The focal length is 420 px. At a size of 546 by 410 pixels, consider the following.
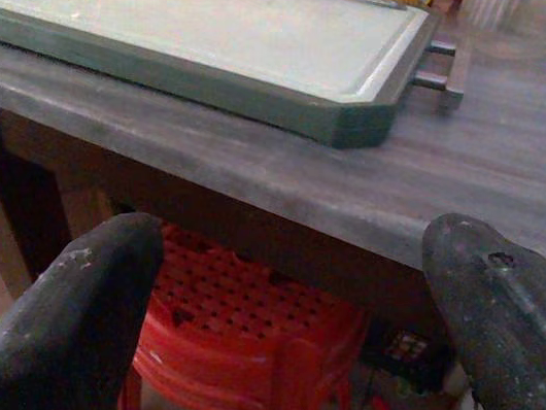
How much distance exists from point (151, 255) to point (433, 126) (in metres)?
0.188

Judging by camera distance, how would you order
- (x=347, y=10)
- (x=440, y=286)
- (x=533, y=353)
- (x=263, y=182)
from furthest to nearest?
(x=347, y=10) → (x=263, y=182) → (x=440, y=286) → (x=533, y=353)

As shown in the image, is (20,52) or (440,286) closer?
(440,286)

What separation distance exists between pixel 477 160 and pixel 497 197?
0.030m

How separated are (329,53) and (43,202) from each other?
0.294 metres

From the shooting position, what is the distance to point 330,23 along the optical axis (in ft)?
0.994

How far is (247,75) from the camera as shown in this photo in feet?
0.684

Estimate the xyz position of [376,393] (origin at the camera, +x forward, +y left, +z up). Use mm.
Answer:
(820, -204, -370)

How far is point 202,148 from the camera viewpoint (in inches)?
7.53

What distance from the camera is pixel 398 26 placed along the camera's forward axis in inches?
12.38

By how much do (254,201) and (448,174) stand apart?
0.298 ft

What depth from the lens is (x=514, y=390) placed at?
2.54 inches

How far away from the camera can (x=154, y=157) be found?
0.636 feet

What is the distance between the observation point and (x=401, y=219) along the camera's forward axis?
0.546ft

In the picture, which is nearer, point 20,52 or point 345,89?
point 345,89

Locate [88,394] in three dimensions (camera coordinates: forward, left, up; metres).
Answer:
(0.064, 0.028, -0.029)

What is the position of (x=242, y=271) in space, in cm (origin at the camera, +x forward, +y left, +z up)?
(45.9, 3.3, -7.3)

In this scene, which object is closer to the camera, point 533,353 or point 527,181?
point 533,353

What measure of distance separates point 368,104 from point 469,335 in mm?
136

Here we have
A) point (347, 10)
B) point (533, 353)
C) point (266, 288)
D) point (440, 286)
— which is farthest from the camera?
point (266, 288)

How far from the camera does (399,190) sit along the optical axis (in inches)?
7.13

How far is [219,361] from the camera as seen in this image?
1.273 ft

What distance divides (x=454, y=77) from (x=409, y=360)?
0.703 metres
